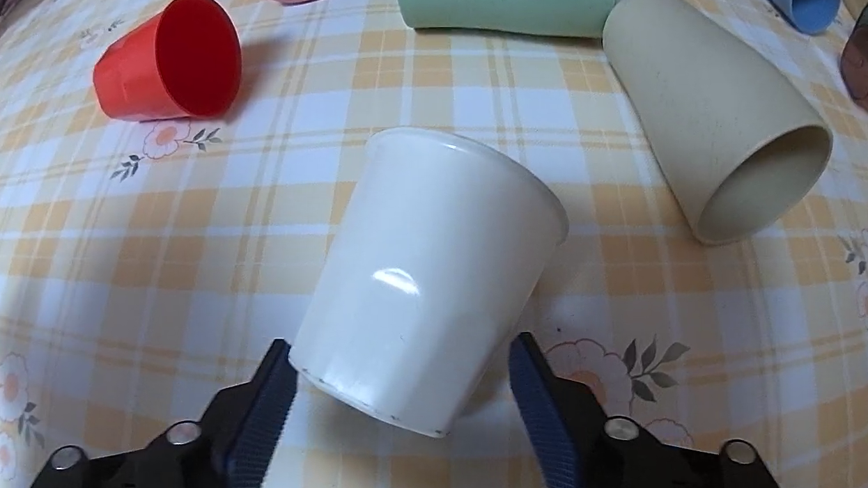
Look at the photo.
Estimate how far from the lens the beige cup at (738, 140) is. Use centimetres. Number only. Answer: 10.0
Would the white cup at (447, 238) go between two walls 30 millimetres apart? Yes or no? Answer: no
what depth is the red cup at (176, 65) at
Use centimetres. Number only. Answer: 17.6
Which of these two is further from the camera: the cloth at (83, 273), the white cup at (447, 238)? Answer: cloth
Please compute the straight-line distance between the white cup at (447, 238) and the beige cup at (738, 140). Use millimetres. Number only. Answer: 99
